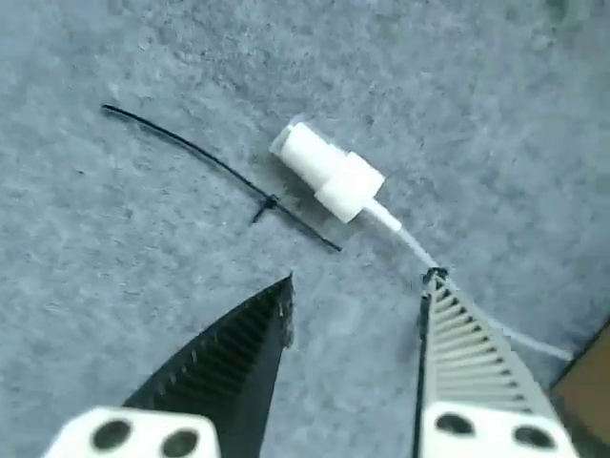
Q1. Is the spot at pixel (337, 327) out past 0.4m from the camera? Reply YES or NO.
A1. NO

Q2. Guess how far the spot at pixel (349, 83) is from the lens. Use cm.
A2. It's roughly 16.8cm from the lens.

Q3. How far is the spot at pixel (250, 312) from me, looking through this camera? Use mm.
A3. 118mm, roughly.

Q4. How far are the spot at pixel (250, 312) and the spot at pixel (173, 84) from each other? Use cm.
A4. Best guess: 9.9cm.

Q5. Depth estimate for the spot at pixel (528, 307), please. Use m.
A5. Estimated at 0.182m.

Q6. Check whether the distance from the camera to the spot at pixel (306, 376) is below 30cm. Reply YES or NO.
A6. YES

